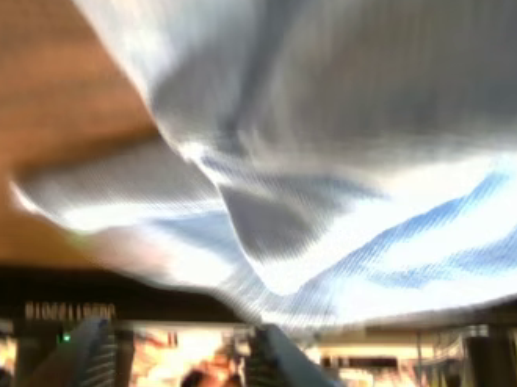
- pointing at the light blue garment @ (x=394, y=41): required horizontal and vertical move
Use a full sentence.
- Before approaching the light blue garment @ (x=394, y=41), the arm must first move 3.4 centimeters to the right and 5.4 centimeters up.
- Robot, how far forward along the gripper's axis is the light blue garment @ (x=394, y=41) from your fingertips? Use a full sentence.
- The approach-axis offset between the TCP and the light blue garment @ (x=394, y=41) is 1.0 centimeters.
